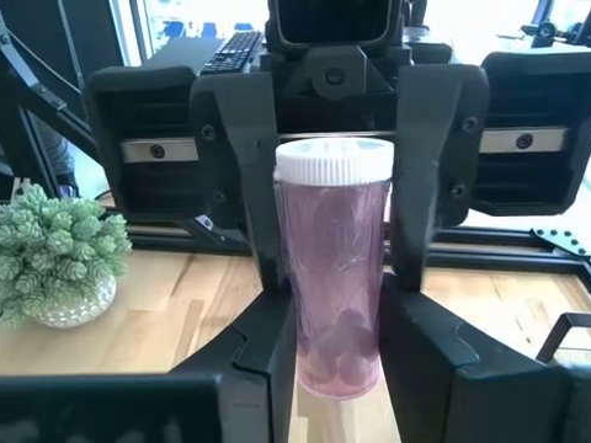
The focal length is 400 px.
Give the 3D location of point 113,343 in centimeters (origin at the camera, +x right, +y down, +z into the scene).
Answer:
(-19.7, 13.3, 43.3)

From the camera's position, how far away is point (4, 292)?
14.48 inches

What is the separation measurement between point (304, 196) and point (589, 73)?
13.3cm

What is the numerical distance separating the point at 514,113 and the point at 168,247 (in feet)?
1.620

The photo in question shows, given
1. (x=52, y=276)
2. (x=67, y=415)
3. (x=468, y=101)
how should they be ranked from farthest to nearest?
1. (x=52, y=276)
2. (x=468, y=101)
3. (x=67, y=415)

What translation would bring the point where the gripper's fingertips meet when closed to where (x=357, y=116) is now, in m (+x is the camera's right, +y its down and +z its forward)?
(0.011, -0.057, 0.037)

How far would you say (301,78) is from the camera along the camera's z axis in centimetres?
14.3

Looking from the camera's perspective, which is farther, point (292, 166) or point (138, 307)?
point (138, 307)

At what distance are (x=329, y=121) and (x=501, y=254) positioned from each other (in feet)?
1.611

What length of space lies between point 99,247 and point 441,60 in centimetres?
37.3

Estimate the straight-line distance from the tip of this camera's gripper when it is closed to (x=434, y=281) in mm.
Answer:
450

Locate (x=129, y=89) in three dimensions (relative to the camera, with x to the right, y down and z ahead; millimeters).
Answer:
(-57, -46, 139)

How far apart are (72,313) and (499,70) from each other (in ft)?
1.450

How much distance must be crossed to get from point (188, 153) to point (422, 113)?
8.5 centimetres

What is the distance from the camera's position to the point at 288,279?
10.0 cm

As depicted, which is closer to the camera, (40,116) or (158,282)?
(40,116)

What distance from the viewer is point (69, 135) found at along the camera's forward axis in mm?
458

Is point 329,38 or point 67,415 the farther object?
point 329,38

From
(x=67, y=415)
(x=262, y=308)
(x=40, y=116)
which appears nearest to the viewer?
(x=67, y=415)

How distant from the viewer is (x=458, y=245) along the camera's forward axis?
1.861ft

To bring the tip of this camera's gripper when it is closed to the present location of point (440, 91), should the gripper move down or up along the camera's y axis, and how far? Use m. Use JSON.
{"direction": "up", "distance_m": 0.058}

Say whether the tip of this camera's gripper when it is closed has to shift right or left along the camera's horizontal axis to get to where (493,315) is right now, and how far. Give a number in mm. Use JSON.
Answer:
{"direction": "right", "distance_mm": 227}

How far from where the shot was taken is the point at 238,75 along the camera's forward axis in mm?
129

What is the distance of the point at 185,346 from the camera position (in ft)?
1.421

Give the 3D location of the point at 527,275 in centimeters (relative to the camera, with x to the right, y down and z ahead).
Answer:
(31.4, 7.2, 53.4)

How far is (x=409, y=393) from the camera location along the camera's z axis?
7.6cm

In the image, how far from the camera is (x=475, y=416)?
53 millimetres
